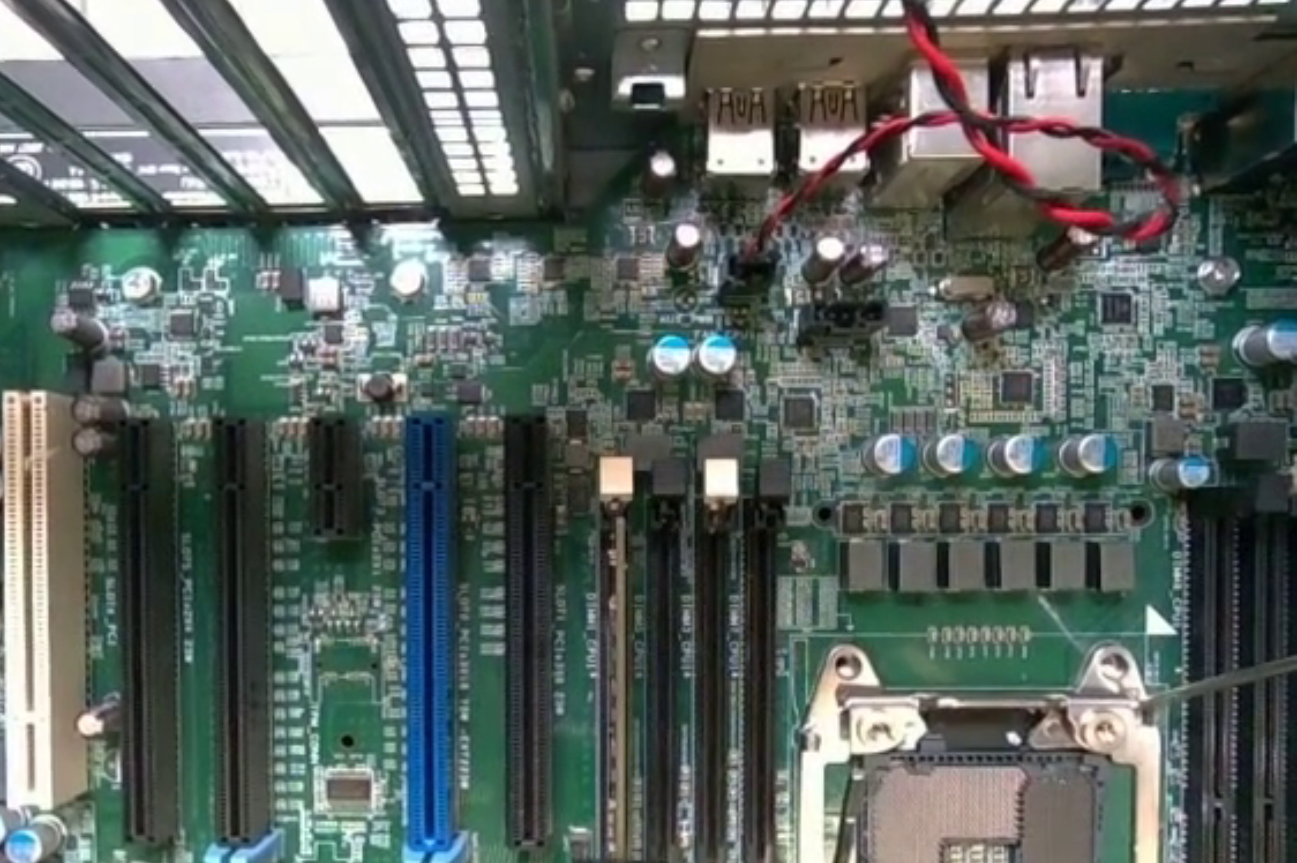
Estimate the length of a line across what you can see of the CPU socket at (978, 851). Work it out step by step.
Real span ≈ 7.6 cm
Edges: (799, 851), (1159, 851)
Span in pixels = 1159 - 799 = 360 px
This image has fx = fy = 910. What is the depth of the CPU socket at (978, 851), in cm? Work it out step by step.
Distance = focal length × real span / span in pixels = 910 × 7.6 / 360 = 19.2 cm
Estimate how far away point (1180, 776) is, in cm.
19.1
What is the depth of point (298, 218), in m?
0.19
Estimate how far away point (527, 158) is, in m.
0.17
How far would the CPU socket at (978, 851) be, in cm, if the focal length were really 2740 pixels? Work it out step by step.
Distance = focal length × real span / span in pixels = 2740 × 7.6 / 360 = 57.8 cm
